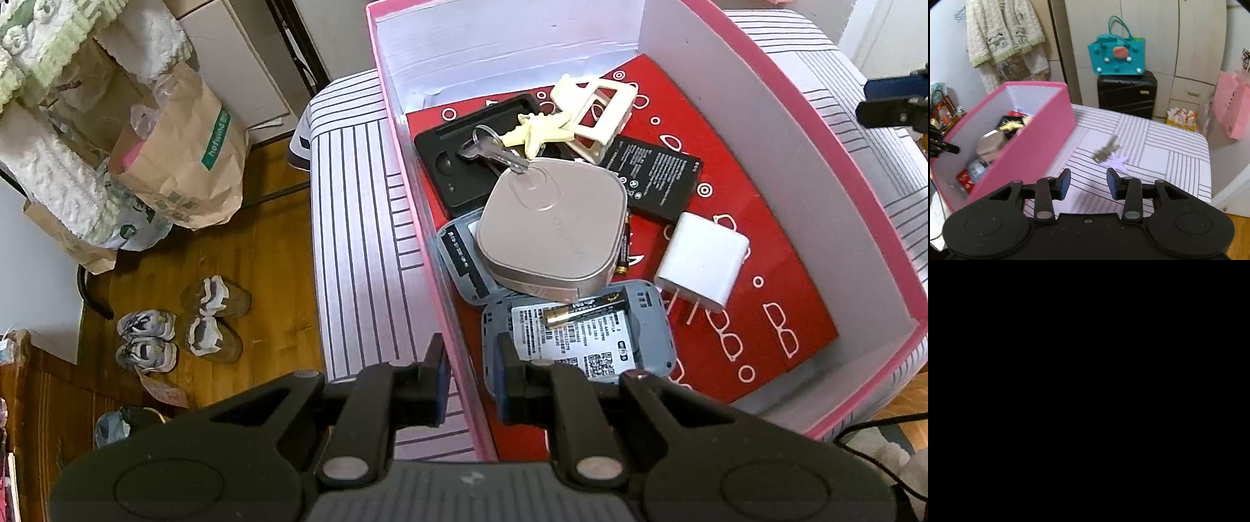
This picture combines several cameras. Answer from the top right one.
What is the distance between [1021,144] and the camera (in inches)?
7.69

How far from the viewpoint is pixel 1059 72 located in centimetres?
122.9

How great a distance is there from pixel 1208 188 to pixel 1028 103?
44.7 centimetres

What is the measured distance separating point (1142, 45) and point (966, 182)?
893 millimetres

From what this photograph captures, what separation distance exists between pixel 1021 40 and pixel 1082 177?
3.495 feet

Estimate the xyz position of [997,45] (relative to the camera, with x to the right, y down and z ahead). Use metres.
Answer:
(-0.583, -0.602, 0.685)

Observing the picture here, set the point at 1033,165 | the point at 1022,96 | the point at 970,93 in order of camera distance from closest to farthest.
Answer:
the point at 1033,165 → the point at 1022,96 → the point at 970,93

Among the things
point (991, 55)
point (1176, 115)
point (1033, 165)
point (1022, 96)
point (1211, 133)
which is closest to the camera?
point (1033, 165)

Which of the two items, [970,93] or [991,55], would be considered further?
[970,93]

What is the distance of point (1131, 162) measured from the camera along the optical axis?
0.268 metres

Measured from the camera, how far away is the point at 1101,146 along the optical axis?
0.986ft

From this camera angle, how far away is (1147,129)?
319 mm

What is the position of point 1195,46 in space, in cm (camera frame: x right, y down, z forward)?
(67.4, -57.7, 61.0)

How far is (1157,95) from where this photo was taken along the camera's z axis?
98.3cm

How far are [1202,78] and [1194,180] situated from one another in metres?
0.933

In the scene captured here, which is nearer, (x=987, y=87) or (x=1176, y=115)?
(x=987, y=87)

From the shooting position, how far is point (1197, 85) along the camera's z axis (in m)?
0.786

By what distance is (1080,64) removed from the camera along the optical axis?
0.986 meters

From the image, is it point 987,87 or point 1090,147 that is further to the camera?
point 987,87

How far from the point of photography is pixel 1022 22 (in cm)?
75.6

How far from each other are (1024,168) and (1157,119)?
45.79 inches

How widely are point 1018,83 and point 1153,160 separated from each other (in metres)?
0.351

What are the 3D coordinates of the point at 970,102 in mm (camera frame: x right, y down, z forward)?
(-1216, -381, 1158)
